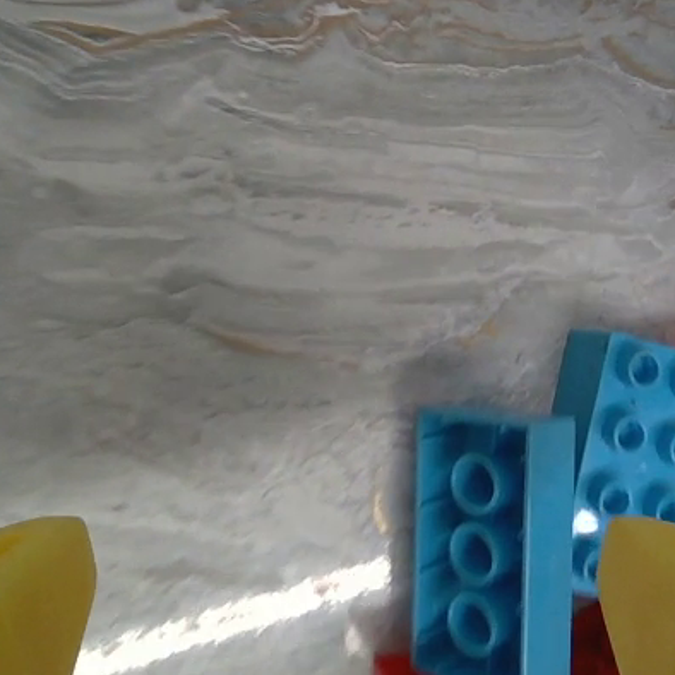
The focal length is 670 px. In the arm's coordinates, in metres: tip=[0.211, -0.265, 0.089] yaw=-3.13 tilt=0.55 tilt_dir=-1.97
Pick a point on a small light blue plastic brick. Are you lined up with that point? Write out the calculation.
Small light blue plastic brick: pixel (495, 471)
Where the gripper would land: (273, 461)
Gap right in the image: about 0.046 m
Gap up in the image: about 0.000 m
Image right, in the arm's axes = (cos(yaw), sin(yaw)) = (cos(-3.13), sin(-3.13)) = (-1.000, -0.012)
Image up, in the arm's axes = (-sin(yaw), cos(yaw)) = (0.012, -1.000)
Move = gap right * image right + gap up * image up = 0.046 * (-1.000, -0.012) + 0.000 * (0.012, -1.000) = (-0.046, -0.001) m
Goal = tip + move = (0.211, -0.265) + (-0.046, -0.001) = (0.165, -0.266) m
Distance to move = sqrt((-0.046)^2 + (-0.001)^2) = 0.046 m
Lined up (within 0.02 m)? 0.046 >= 0.02, so no
